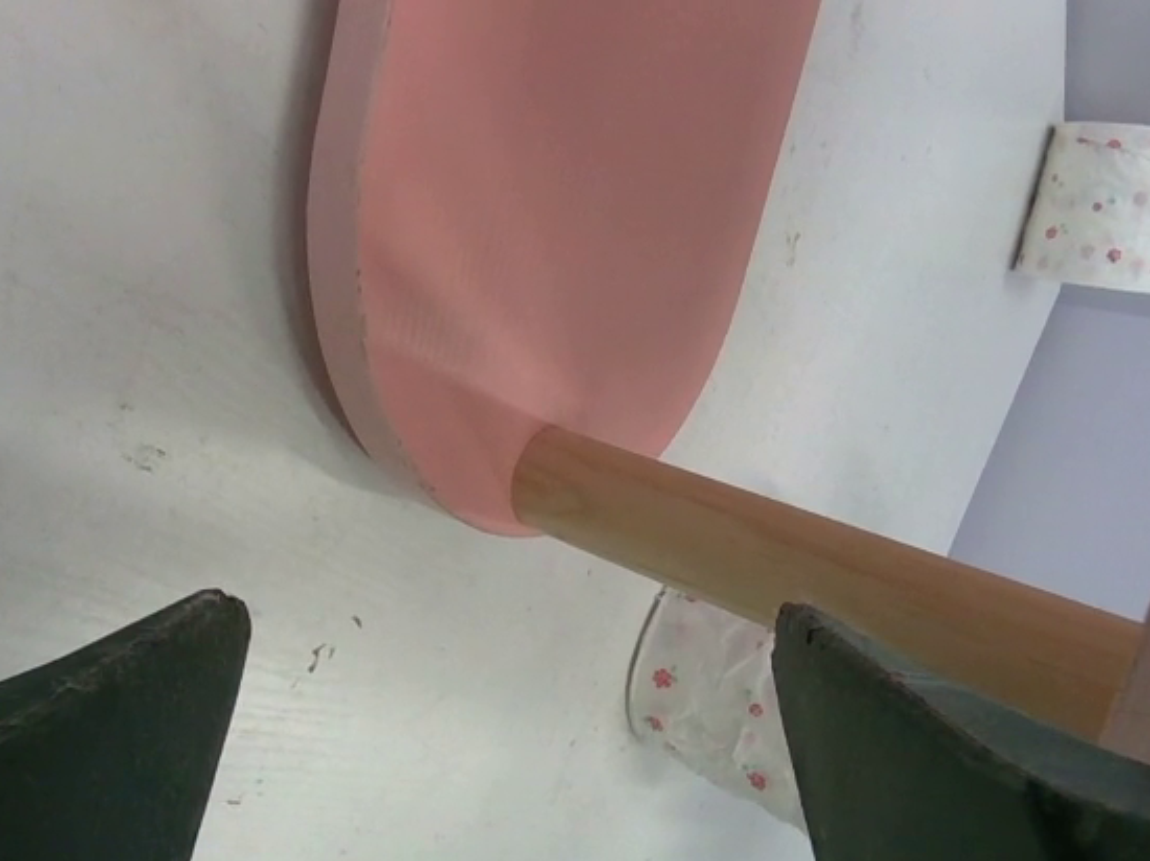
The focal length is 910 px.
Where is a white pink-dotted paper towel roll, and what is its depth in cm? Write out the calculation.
Position in the image: (1123, 172)
Edges: (1093, 285), (1138, 127)
Size in pixels = √((1138 - 1093)² + (285 - 127)²) = 164 px
Physical size ≈ 11.2 cm
Depth = focal length · physical size / size in pixels = 910 · 11.2 / 164 = 62.1 cm
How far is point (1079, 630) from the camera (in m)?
0.170
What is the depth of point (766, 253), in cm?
39.0
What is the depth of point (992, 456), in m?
0.937
